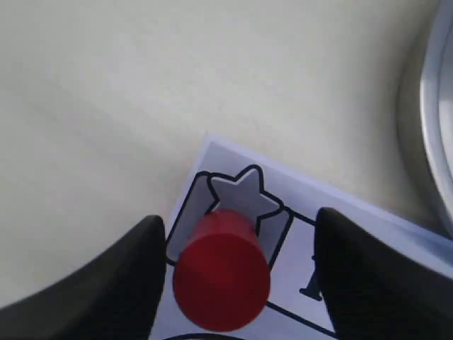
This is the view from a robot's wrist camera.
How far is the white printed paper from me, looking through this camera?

Maybe 6.9 in.

